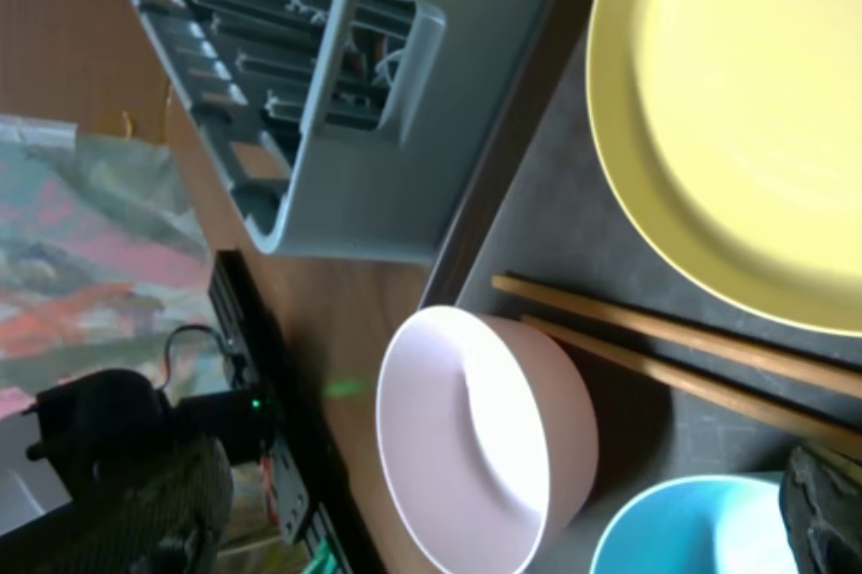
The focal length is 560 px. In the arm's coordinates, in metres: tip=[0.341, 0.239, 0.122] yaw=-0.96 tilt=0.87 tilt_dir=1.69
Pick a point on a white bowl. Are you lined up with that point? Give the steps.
White bowl: at (487, 416)
Spot straight below the gripper: (780, 377)
Offset right in the picture ≈ -0.144 m
Offset up in the picture ≈ -0.046 m
Picture right, in the arm's axes = (cos(yaw), sin(yaw)) = (cos(-0.96), sin(-0.96)) = (0.574, -0.819)
Picture up, in the arm's axes = (-sin(yaw), cos(yaw)) = (0.819, 0.574)
Move = offset right × picture right + offset up × picture up = -0.144 × (0.574, -0.819) + (-0.046) × (0.819, 0.574) = (-0.120, 0.092) m
New position = tip + move = (0.341, 0.239) + (-0.120, 0.092) = (0.221, 0.331) m
Distance to move = √((-0.120)² + 0.092²) = 0.151 m
Lined up (within 0.02 m)? 0.151 ≥ 0.02, so no
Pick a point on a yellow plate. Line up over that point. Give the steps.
Yellow plate: at (823, 106)
Spot straight below the gripper: (780, 377)
Offset right in the picture ≈ 0.009 m
Offset up in the picture ≈ 0.086 m
Picture right, in the arm's axes = (cos(yaw), sin(yaw)) = (cos(-0.96), sin(-0.96)) = (0.574, -0.819)
Picture up, in the arm's axes = (-sin(yaw), cos(yaw)) = (0.819, 0.574)
Move = offset right × picture right + offset up × picture up = 0.009 × (0.574, -0.819) + 0.086 × (0.819, 0.574) = (0.076, 0.042) m
New position = tip + move = (0.341, 0.239) + (0.076, 0.042) = (0.417, 0.281) m
Distance to move = √(0.076² + 0.042²) = 0.087 m
Lined up to begin with (within 0.02 m)? 0.087 ≥ 0.02, so no
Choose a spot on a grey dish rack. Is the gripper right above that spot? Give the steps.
Grey dish rack: at (359, 73)
Spot straight below the gripper: (780, 377)
Offset right in the picture ≈ -0.249 m
Offset up in the picture ≈ 0.150 m
Picture right, in the arm's axes = (cos(yaw), sin(yaw)) = (cos(-0.96), sin(-0.96)) = (0.574, -0.819)
Picture up, in the arm's axes = (-sin(yaw), cos(yaw)) = (0.819, 0.574)
Move = offset right × picture right + offset up × picture up = -0.249 × (0.574, -0.819) + 0.150 × (0.819, 0.574) = (-0.020, 0.290) m
New position = tip + move = (0.341, 0.239) + (-0.020, 0.290) = (0.321, 0.529) m
Distance to move = √((-0.020)² + 0.290²) = 0.291 m
Lined up (within 0.02 m)? 0.291 ≥ 0.02, so no
